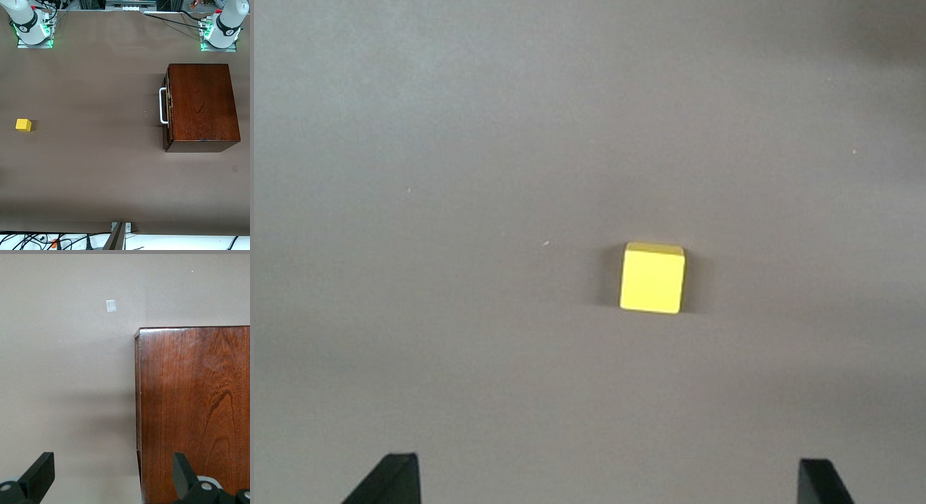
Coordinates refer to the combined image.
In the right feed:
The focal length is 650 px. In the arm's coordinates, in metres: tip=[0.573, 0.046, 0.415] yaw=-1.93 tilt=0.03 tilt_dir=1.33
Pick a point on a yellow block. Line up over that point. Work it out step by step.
Yellow block: at (654, 278)
Where the gripper would land: (652, 258)
Error right in the picture ≈ 0.002 m
Error up in the picture ≈ -0.016 m
Picture right, in the arm's axes = (cos(yaw), sin(yaw)) = (cos(-1.93), sin(-1.93)) = (-0.352, -0.936)
Picture up, in the arm's axes = (-sin(yaw), cos(yaw)) = (0.936, -0.352)
Move = error right · picture right + error up · picture up = 0.002 · (-0.352, -0.936) + (-0.016) · (0.936, -0.352) = (-0.016, 0.004) m
Target = tip + move = (0.573, 0.046) + (-0.016, 0.004) = (0.557, 0.050) m
Distance to move = √((-0.016)² + 0.004²) = 0.016 m
Lined up before moving (within 0.02 m)? 0.016 < 0.02, so yes
